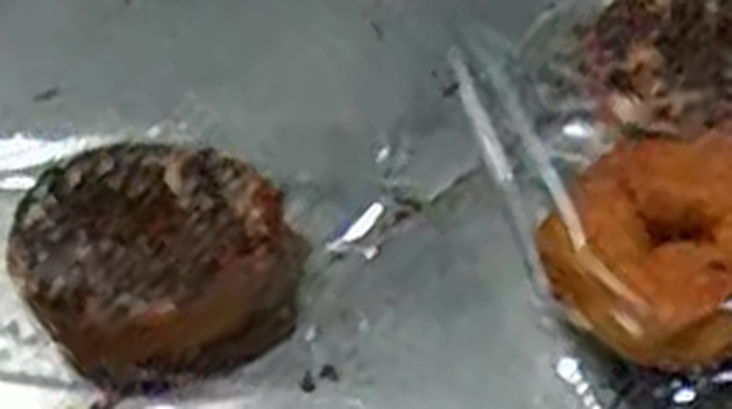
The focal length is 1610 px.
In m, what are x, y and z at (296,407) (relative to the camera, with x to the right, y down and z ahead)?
(-0.025, 0.073, 0.575)

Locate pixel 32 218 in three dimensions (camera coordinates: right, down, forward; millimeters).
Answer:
(-125, 5, 609)

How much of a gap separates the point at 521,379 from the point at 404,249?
7.8 centimetres

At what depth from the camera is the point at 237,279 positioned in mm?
603

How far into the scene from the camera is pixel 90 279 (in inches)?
23.48

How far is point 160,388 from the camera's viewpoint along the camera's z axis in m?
0.587

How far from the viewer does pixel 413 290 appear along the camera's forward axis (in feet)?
1.983

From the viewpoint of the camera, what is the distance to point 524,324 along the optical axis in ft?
1.904

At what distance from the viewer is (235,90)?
0.674m

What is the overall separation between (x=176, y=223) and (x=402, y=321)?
0.091m

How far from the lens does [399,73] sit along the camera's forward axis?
2.202ft

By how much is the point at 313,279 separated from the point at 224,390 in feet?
0.187

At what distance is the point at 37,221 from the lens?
608 millimetres

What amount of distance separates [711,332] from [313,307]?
150mm

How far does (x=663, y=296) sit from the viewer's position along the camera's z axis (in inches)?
21.79

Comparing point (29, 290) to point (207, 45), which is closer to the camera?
point (29, 290)

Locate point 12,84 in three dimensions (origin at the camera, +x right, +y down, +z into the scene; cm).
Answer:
(-14.6, -4.9, 67.6)

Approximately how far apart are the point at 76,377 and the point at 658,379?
0.210 meters

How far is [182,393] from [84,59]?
173mm

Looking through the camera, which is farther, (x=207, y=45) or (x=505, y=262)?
(x=207, y=45)
